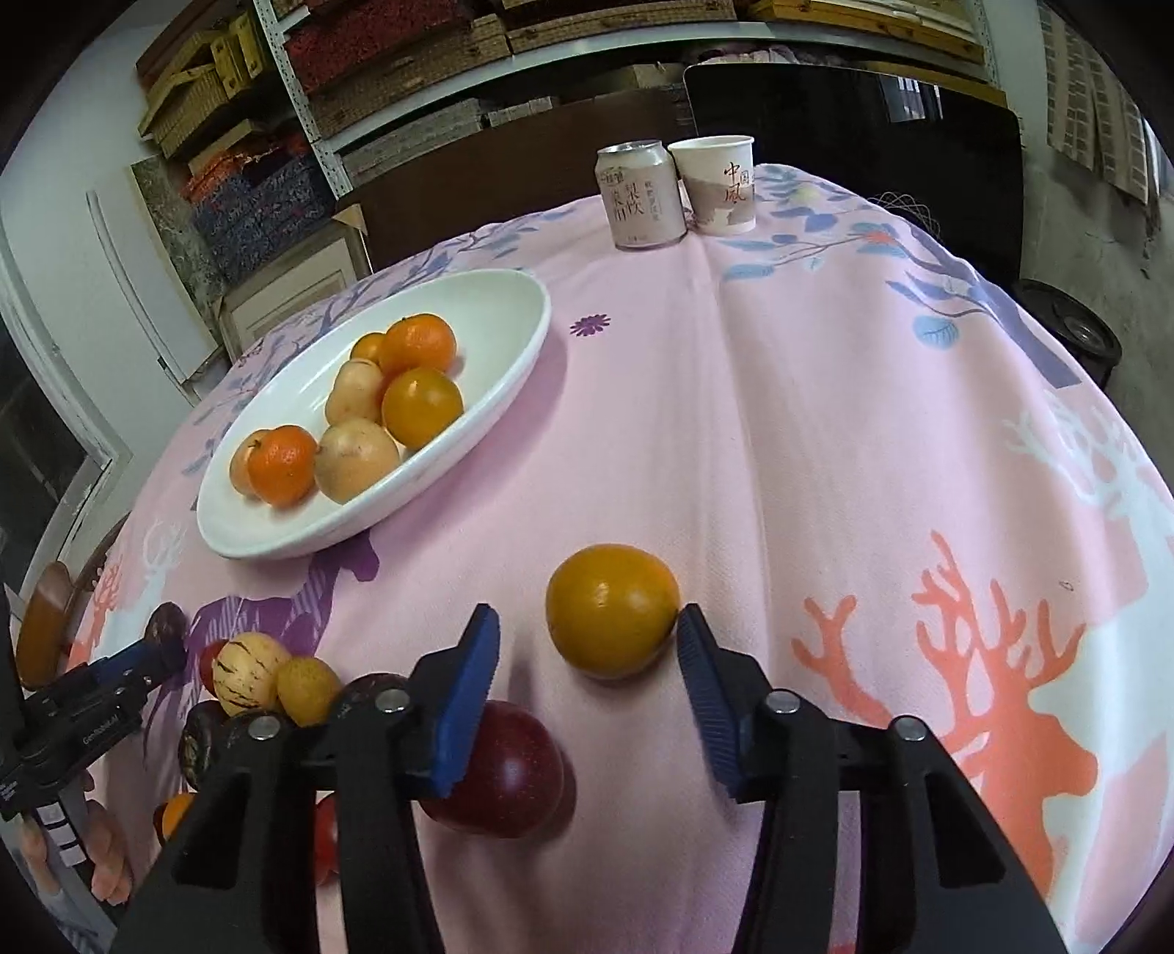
**Which object has the greater depth, the can or the smooth orange @ (283,459)? Tell me briefly.**
The farther one is the can.

**I want to know how far the similar fruit @ (613,601) is from the camera. Answer in cm. No need to be exact. Tell me briefly.**
Depth: 11 centimetres.

**open gripper how much for the similar fruit @ (613,601)? Answer in cm. No need to be exact. Tell me briefly.**
It measures about 4 centimetres.

